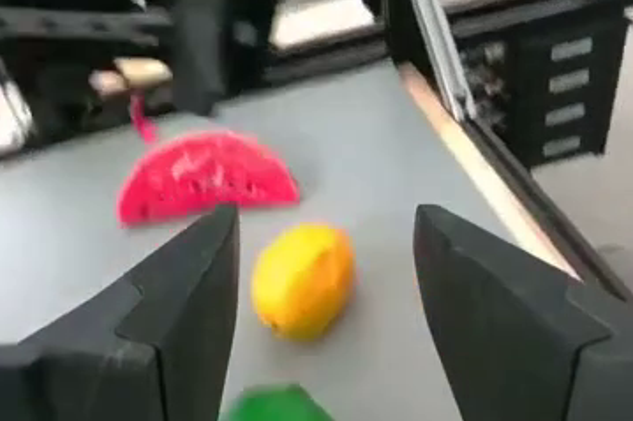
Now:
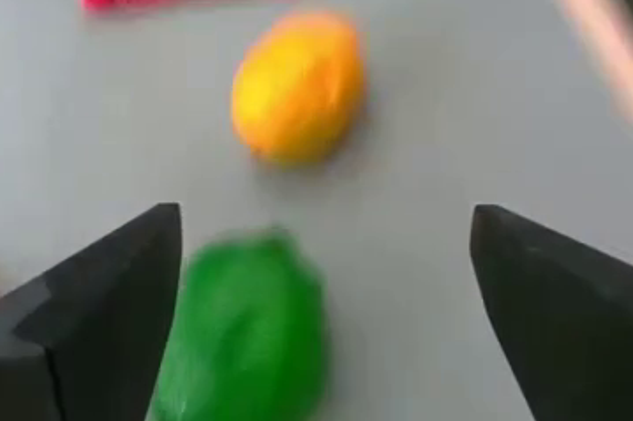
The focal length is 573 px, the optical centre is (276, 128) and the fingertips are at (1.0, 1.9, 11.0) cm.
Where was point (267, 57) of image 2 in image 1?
[281, 250]
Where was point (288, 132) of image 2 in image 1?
[301, 307]
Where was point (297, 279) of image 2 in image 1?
[317, 412]
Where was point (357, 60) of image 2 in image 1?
[349, 254]
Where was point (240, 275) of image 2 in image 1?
[272, 412]
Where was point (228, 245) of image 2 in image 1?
[257, 393]
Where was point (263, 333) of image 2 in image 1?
out of view
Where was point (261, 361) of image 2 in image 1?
out of view
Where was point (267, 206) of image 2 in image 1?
[284, 370]
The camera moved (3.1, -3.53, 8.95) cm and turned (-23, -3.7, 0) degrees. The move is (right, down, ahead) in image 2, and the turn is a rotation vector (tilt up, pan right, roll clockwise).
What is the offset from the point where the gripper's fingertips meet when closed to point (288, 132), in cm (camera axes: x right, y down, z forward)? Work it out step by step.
Same point in image 1: (301, 307)
Lens distortion: small
With the camera's turn undone = (301, 307) rotated by (23, 3.7, 0) degrees = (337, 71)
Parallax in y = 71 − 132 = -61 px
Pixels from centre = 71 − 128 = -57 px
Depth = (focal length × move down − pixels from centre × move ahead) ÷ parallax = (573 × (-3.53) − (-57) × 8.95) ÷ (-61) = (-2022.69 − (-510.15)) ÷ (-61) = -1512.54 ÷ (-61) = 24.8 cm
Right of the camera = (x − centre x) × depth ÷ focal length = (288 − 276) × 24.8 ÷ 573 = 0.5 cm
Down from the camera = (y − centre y) × depth ÷ focal length = (132 − 128) × 24.8 ÷ 573 = 0.2 cm
Offset = (right, down, depth) − fingertips = (0.5, 0.2, 24.8) − (1.0, 1.9, 11.0) = (-0.5, -1.7, 13.8) cm
Would closing now pinch that exact spot? no
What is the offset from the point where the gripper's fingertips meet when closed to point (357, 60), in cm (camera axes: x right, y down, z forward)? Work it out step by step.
Same point in image 1: (349, 254)
Lens distortion: small
With the camera's turn undone = (349, 254) rotated by (23, 3.7, 0) degrees = (387, 21)
Parallax in y = 21 − 60 = -39 px
Pixels from centre = 21 − 128 = -107 px
Depth = (focal length × move down − pixels from centre × move ahead) ÷ parallax = (573 × (-3.53) − (-107) × 8.95) ÷ (-39) = (-2022.69 − (-957.65)) ÷ (-39) = -1065.04 ÷ (-39) = 27.3 cm
Right of the camera = (x − centre x) × depth ÷ focal length = (357 − 276) × 27.3 ÷ 573 = 3.9 cm
Down from the camera = (y − centre y) × depth ÷ focal length = (60 − 128) × 27.3 ÷ 573 = -3.2 cm
Offset = (right, down, depth) − fingertips = (3.9, -3.2, 27.3) − (1.0, 1.9, 11.0) = (2.9, -5.1, 16.3) cm
Would closing now pinch that exact spot? no
